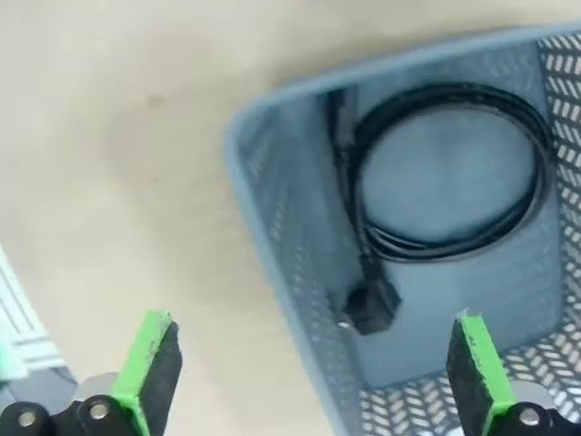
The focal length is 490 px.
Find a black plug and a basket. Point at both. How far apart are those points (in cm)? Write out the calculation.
Black plug: at (371, 306), depth ~ 36.1 cm
Basket: at (568, 294), depth ~ 40.3 cm
Offset in the image plane ~ 17.7 cm
Depth offset = 40.3 - 36.1 = 4.2 cm
Total distance = sqrt(offset in the image plane**2 + depth offset**2) = sqrt(17.7**2 + 4.2**2) = 18.2 cm
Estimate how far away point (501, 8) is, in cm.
32.3
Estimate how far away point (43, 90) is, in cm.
30.1
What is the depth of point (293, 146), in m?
0.336
